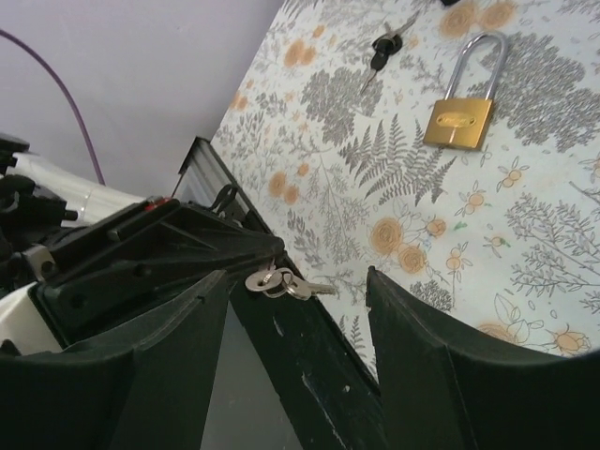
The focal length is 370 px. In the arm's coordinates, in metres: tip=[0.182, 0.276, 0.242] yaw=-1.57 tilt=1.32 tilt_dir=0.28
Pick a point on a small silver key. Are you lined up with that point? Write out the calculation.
Small silver key: pixel (303, 290)
Spot straight below the gripper: (501, 314)
Error right in the image ≈ -0.039 m
Error up in the image ≈ 0.004 m
Image right, in the arm's axes = (cos(yaw), sin(yaw)) = (cos(-1.57), sin(-1.57)) = (0.001, -1.000)
Image up, in the arm's axes = (-sin(yaw), cos(yaw)) = (1.000, 0.001)
Move = error right × image right + error up × image up = -0.039 × (0.001, -1.000) + 0.004 × (1.000, 0.001) = (0.004, 0.039) m
Target = tip + move = (0.182, 0.276) + (0.004, 0.039) = (0.186, 0.315) m
Distance to move = √(0.004² + 0.039²) = 0.039 m
Lined up (within 0.02 m)? 0.039 ≥ 0.02, so no
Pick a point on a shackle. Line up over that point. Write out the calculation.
Shackle: pixel (499, 37)
Spot straight below the gripper: (501, 314)
Error right in the image ≈ 0.043 m
Error up in the image ≈ 0.246 m
Image right, in the arm's axes = (cos(yaw), sin(yaw)) = (cos(-1.57), sin(-1.57)) = (0.001, -1.000)
Image up, in the arm's axes = (-sin(yaw), cos(yaw)) = (1.000, 0.001)
Move = error right × image right + error up × image up = 0.043 × (0.001, -1.000) + 0.246 × (1.000, 0.001) = (0.246, -0.043) m
Target = tip + move = (0.182, 0.276) + (0.246, -0.043) = (0.428, 0.233) m
Distance to move = √(0.246² + (-0.043)²) = 0.250 m
Already lined up (within 0.02 m)? 0.250 ≥ 0.02, so no
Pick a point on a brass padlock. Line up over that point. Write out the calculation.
Brass padlock: pixel (459, 121)
Spot straight below the gripper: (501, 314)
Error right in the image ≈ -0.002 m
Error up in the image ≈ 0.175 m
Image right, in the arm's axes = (cos(yaw), sin(yaw)) = (cos(-1.57), sin(-1.57)) = (0.001, -1.000)
Image up, in the arm's axes = (-sin(yaw), cos(yaw)) = (1.000, 0.001)
Move = error right × image right + error up × image up = -0.002 × (0.001, -1.000) + 0.175 × (1.000, 0.001) = (0.175, 0.002) m
Target = tip + move = (0.182, 0.276) + (0.175, 0.002) = (0.357, 0.278) m
Distance to move = √(0.175² + 0.002²) = 0.175 m
Already lined up (within 0.02 m)? 0.175 ≥ 0.02, so no
